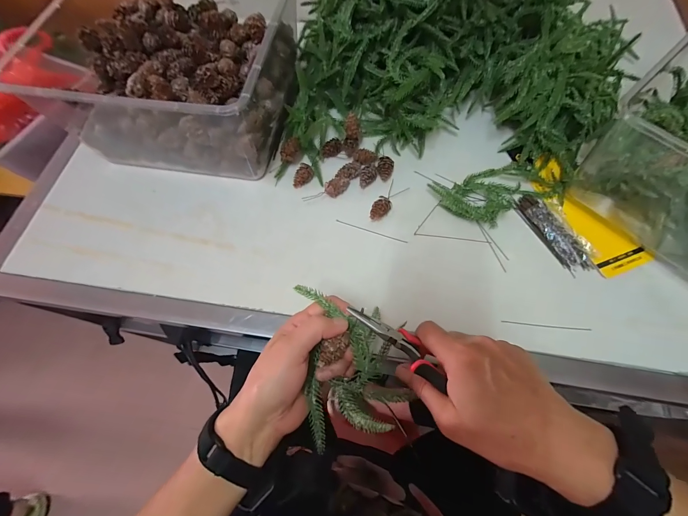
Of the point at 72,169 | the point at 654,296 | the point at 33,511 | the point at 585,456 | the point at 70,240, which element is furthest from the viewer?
the point at 33,511

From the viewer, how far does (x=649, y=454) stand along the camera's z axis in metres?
0.186

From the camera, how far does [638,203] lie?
0.404m

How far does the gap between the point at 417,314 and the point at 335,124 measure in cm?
29.7

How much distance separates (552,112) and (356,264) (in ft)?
1.041

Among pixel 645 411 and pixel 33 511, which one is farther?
pixel 33 511

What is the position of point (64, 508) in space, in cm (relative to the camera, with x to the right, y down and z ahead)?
(-83.4, 74.9, 92.2)

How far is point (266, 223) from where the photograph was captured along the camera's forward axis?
43.0 cm

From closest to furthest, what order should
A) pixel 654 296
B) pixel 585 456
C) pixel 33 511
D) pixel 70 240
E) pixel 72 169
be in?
pixel 585 456, pixel 654 296, pixel 70 240, pixel 72 169, pixel 33 511

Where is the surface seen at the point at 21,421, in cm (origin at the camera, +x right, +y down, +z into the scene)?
(-97.7, 49.4, 93.5)

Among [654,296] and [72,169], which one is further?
[72,169]

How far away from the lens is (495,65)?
44.0 cm

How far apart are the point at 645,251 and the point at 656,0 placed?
602 millimetres

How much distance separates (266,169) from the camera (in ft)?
1.499

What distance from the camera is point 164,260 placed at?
1.358ft

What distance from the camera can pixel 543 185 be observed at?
434 millimetres

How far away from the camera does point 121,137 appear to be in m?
0.407

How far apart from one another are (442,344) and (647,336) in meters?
0.301

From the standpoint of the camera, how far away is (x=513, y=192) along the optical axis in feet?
1.405

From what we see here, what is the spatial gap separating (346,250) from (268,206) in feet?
0.426

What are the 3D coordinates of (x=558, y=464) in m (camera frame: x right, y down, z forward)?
(0.127, 0.122, 0.182)

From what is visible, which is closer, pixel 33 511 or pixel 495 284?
pixel 495 284

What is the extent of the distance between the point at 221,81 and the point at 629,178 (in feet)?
1.702
